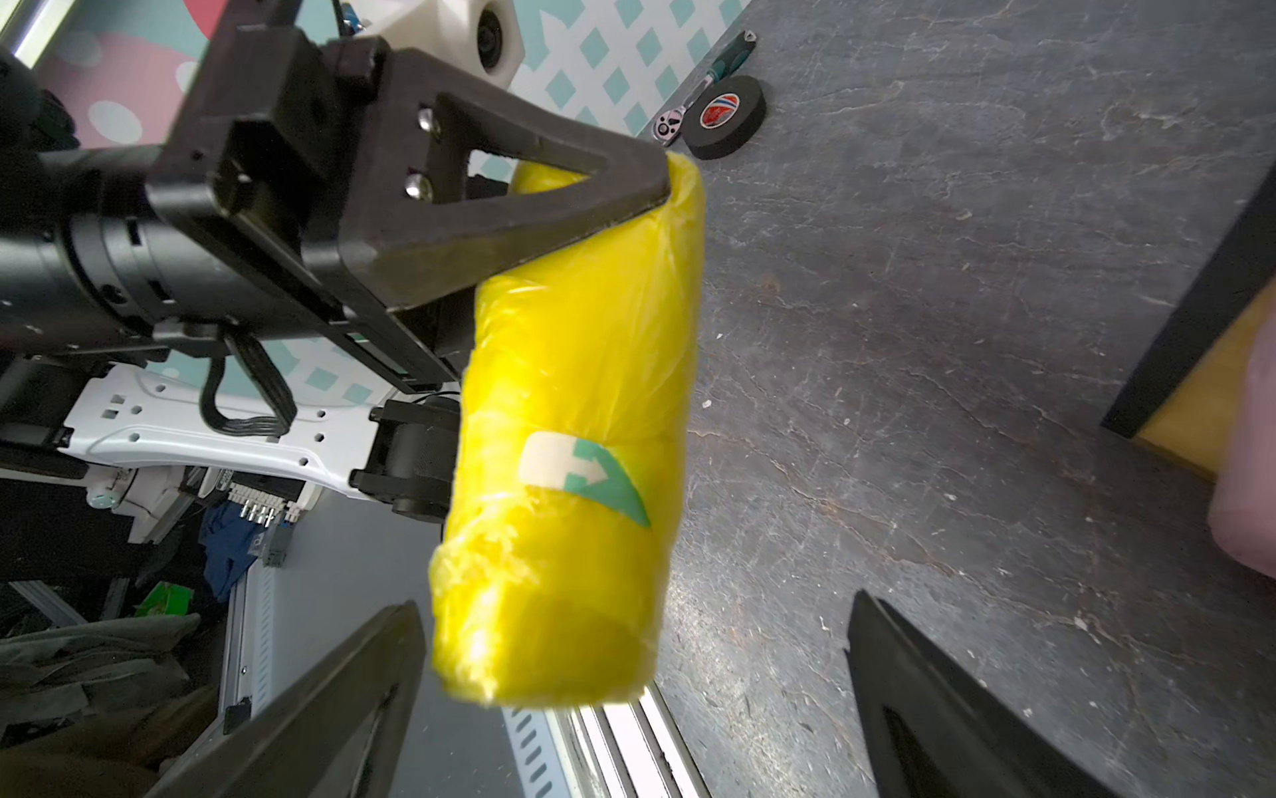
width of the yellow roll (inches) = 2.2
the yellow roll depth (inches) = 4.0
